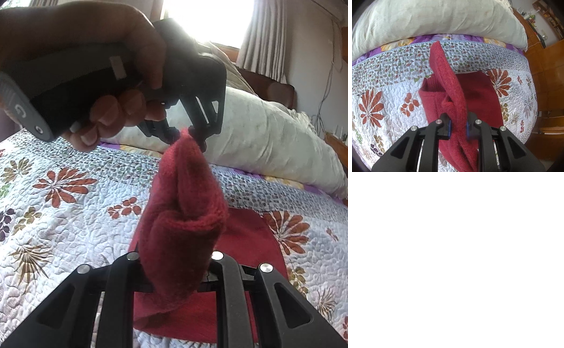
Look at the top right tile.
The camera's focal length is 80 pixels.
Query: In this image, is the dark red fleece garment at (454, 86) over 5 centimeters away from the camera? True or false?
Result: true
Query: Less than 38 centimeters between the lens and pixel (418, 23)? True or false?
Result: true
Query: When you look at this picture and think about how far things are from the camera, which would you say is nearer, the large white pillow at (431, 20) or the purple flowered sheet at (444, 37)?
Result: the large white pillow
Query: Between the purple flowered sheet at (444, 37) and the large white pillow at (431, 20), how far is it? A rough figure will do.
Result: 13 centimeters
